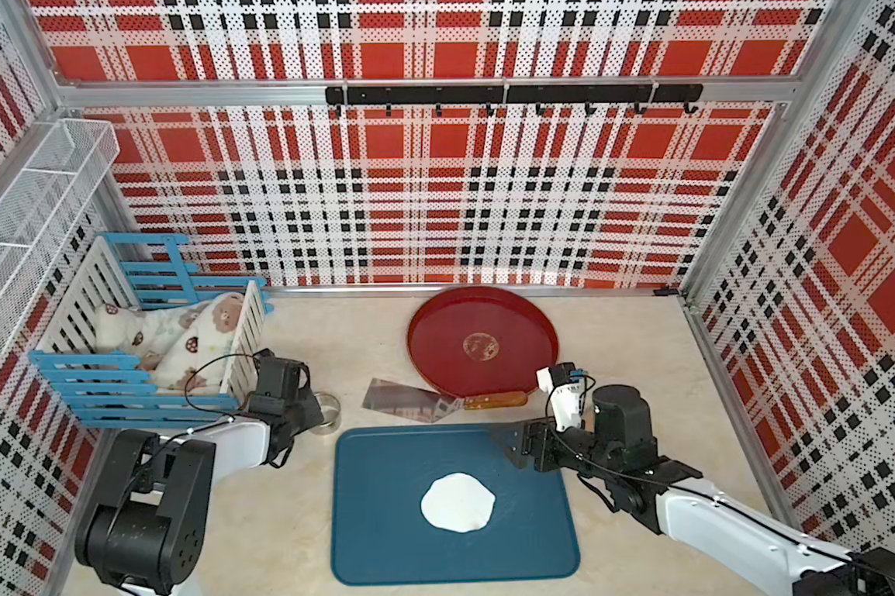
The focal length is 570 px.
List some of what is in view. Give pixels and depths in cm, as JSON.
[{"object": "black hook rail", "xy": [637, 95], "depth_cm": 90.5}, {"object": "knife with wooden handle", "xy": [430, 406], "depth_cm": 105.3}]
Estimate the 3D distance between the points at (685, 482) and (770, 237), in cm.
64.0
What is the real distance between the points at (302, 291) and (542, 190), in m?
0.575
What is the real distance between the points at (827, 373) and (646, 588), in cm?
44.0
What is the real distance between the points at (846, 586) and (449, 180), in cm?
85.0
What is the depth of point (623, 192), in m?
1.108
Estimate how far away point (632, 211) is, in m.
1.144
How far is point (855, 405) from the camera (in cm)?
83.9
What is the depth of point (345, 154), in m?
1.036
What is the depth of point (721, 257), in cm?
115.9
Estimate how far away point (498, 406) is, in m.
0.936
